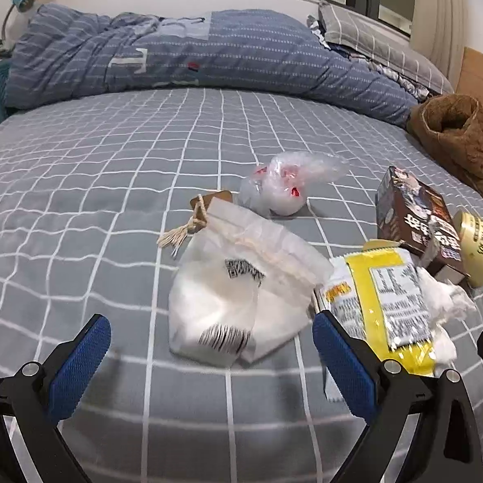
Q: If the yellow snack wrapper were pushed sideways until it fit snugly against the white drawstring pouch, which way would it travel in the photo, right or left?
A: left
Q: Which vertical rule-of-thirds line is the yellow snack wrapper farther from: left or right?
A: left
